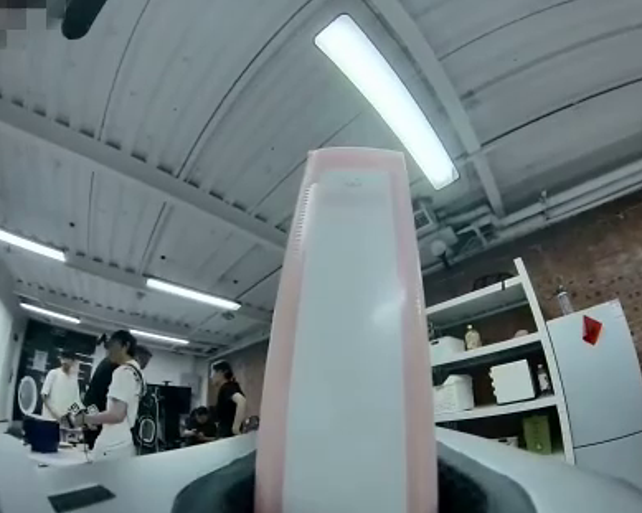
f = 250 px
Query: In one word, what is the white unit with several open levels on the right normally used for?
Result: Storage
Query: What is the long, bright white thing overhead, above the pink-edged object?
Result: It is a ceiling light that is switched on.
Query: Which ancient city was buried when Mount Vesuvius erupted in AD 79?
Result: Pompeii
Query: Tell me how far into the scene the spot at pixel (x=350, y=362) sits, measured from the camera. Measure in meters.
Result: Approximately 0.06m
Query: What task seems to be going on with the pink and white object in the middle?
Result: Gripping or holding it up
